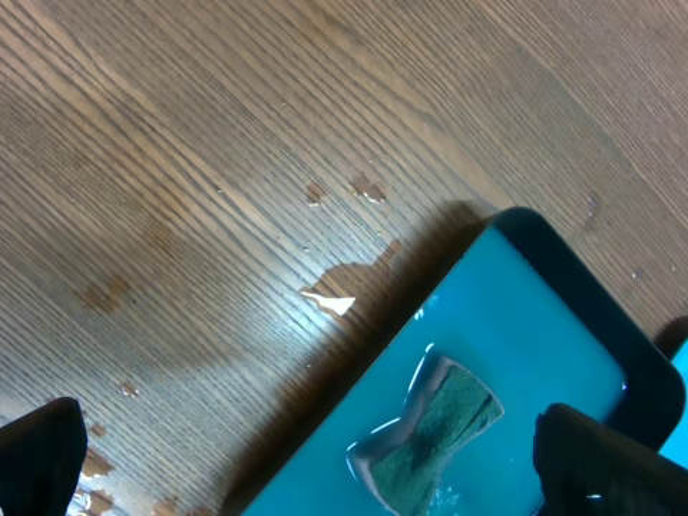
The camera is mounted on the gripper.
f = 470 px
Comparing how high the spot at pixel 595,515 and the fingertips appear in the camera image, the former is lower.
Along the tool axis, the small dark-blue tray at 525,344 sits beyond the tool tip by 7.1 inches.
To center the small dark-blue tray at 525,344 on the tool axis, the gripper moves 5.6 inches right and 4.5 inches down.
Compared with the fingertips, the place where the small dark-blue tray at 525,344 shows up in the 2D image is higher.
